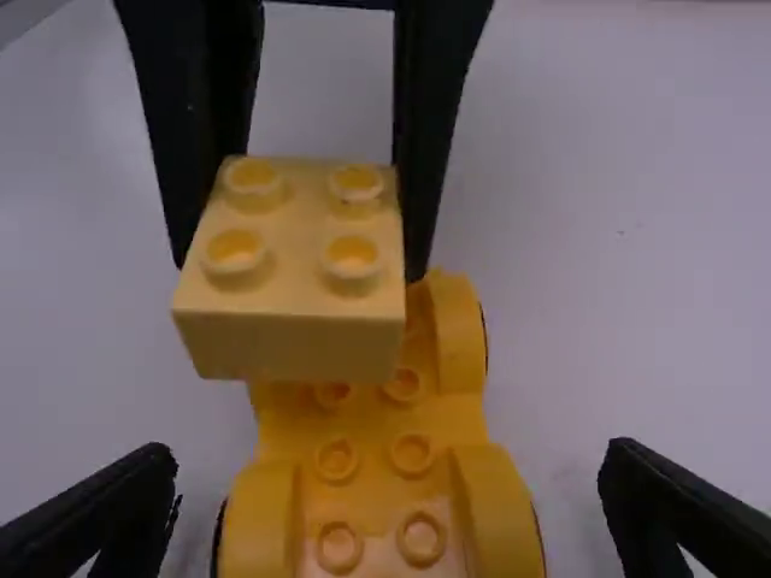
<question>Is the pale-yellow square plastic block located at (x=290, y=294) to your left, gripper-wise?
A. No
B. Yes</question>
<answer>B</answer>
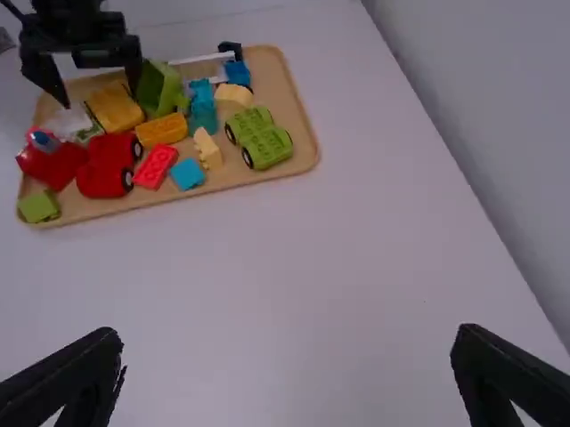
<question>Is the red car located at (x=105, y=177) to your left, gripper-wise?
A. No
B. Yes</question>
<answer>B</answer>
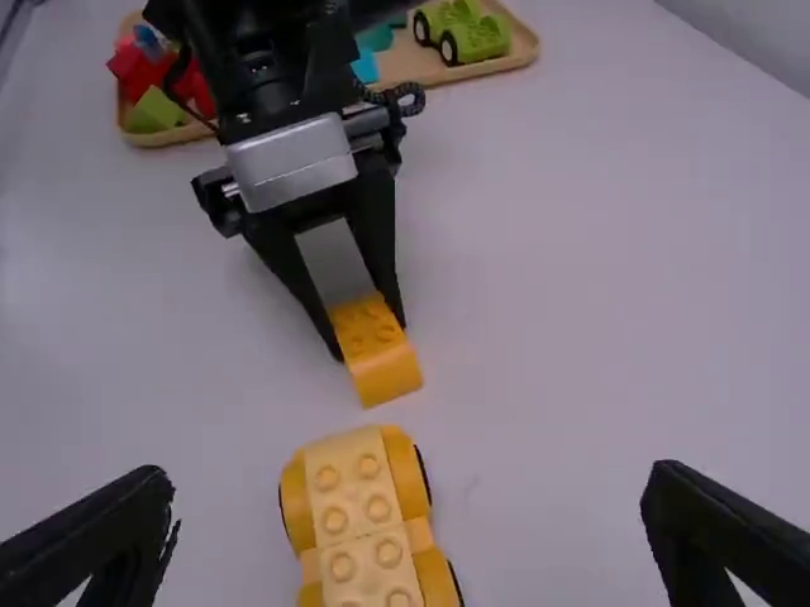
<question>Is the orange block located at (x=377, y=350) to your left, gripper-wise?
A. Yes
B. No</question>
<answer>A</answer>
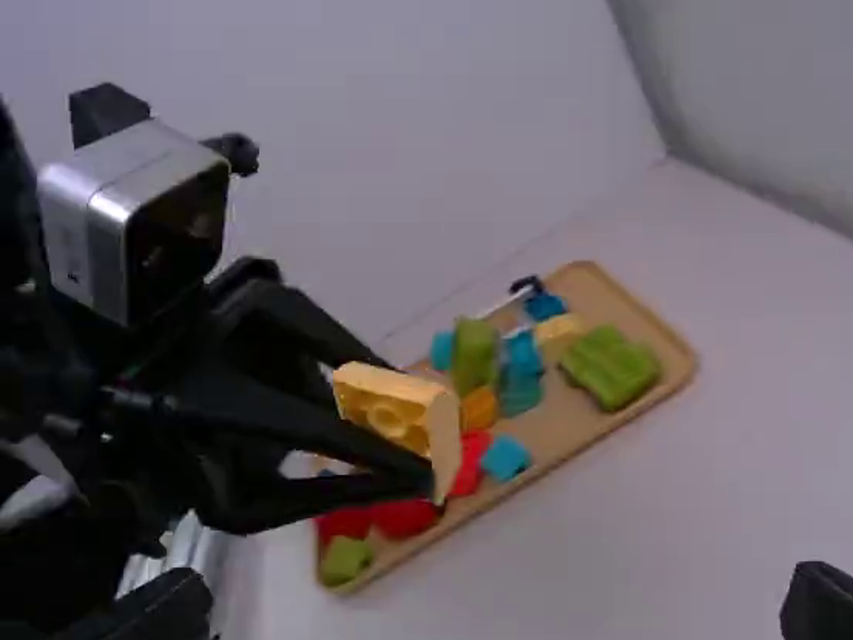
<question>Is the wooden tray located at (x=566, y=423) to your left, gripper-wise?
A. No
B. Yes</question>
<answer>A</answer>
